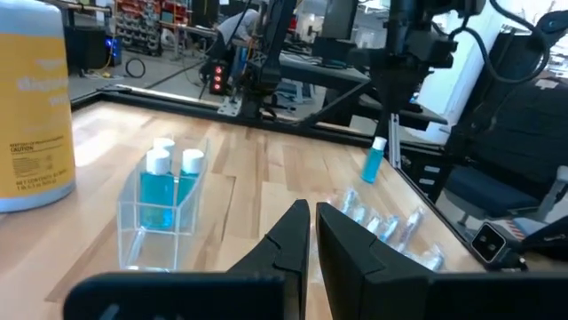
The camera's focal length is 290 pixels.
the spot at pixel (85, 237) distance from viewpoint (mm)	303
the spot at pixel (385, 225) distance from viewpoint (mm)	438
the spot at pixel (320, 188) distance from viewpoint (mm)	516
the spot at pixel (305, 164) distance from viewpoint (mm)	598
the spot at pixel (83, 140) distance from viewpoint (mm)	491
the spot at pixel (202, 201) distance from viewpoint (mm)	406
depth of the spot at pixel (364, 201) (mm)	506
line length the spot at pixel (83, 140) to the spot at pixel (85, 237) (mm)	260
